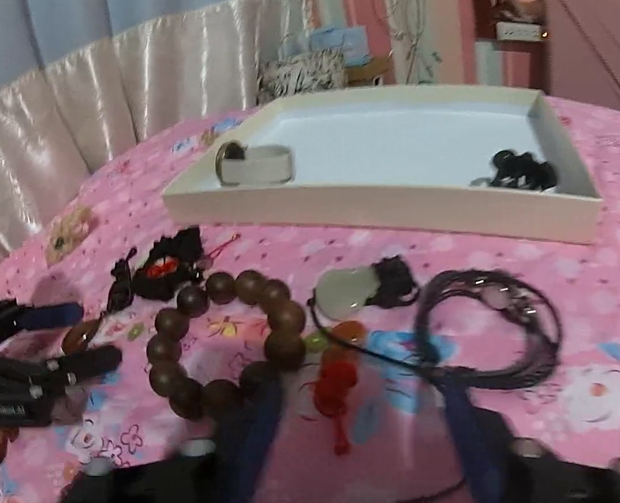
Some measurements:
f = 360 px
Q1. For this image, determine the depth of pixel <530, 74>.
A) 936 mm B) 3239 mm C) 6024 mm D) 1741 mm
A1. A)

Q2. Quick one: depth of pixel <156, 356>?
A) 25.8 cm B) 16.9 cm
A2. B)

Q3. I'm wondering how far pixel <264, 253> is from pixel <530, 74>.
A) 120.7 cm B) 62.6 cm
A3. A)

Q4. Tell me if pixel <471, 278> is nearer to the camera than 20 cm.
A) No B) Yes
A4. B)

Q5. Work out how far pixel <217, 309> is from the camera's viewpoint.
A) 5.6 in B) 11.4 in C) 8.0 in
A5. C)

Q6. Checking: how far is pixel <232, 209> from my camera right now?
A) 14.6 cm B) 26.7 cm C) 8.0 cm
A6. B)

